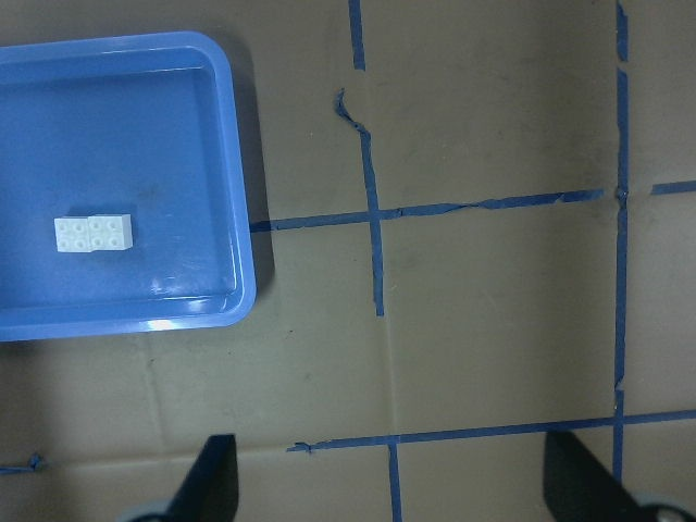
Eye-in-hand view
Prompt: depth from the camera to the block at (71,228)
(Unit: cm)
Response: around 46.8 cm

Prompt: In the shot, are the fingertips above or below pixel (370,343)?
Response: below

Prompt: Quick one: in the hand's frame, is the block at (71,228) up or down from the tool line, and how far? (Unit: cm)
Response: up by 5.9 cm

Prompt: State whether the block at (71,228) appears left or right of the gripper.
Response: left

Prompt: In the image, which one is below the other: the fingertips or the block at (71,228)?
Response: the fingertips

